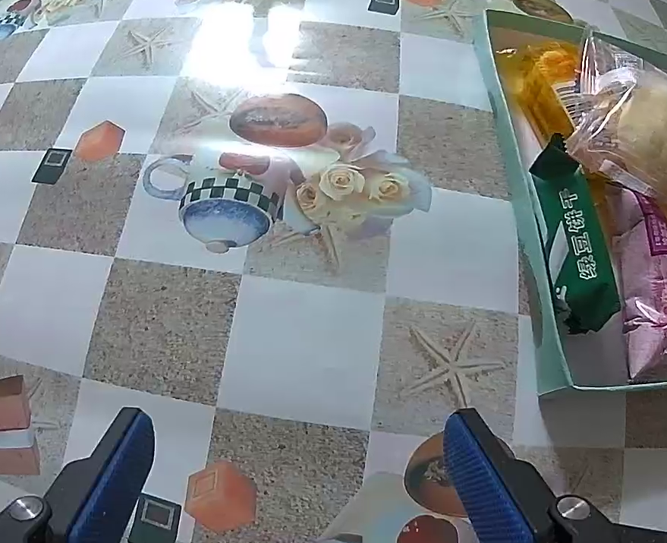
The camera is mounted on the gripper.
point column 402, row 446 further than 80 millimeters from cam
Yep
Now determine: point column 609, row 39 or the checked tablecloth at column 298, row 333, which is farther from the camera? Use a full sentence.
Between point column 609, row 39 and the checked tablecloth at column 298, row 333, the object deeper in the scene is point column 609, row 39.
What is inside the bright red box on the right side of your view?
The box on the right is pale green, not red, and it holds packaged snacks.
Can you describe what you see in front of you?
My two gripper fingers are over a checked tablecloth printed with starfish, roses and a teapot-like design, and an open box of wrapped snacks sits on the right.
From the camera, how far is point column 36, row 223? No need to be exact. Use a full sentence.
From where the picture was taken, point column 36, row 223 is about 218 millimeters away.
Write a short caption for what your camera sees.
A gripper reaches over a patterned tablecloth beside an open box of wrapped snacks.
